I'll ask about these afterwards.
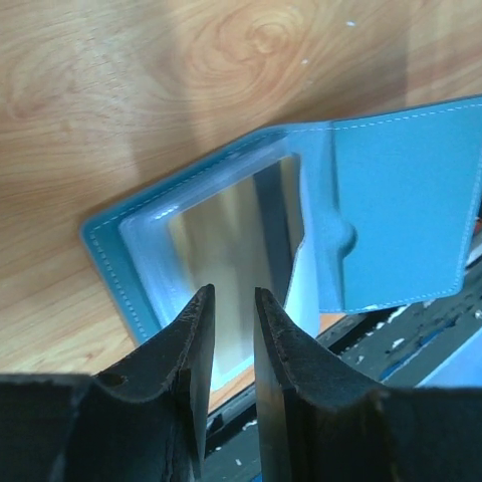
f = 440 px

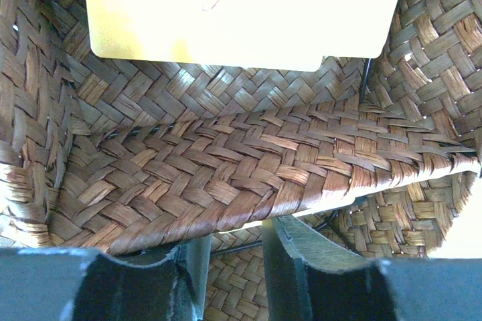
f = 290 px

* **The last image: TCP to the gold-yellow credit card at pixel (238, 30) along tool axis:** 3 cm
